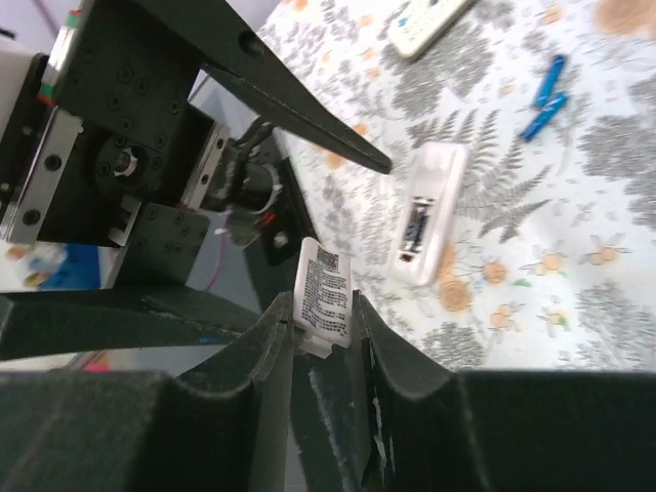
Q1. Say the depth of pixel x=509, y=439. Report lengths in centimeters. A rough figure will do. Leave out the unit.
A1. 3

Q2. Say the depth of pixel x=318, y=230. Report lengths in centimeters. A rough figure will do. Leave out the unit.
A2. 47

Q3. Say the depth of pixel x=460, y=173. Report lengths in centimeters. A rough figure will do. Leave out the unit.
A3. 35

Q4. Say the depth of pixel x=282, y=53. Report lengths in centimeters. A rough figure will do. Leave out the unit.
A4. 57

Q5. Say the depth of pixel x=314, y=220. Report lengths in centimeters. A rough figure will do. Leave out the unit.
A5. 48

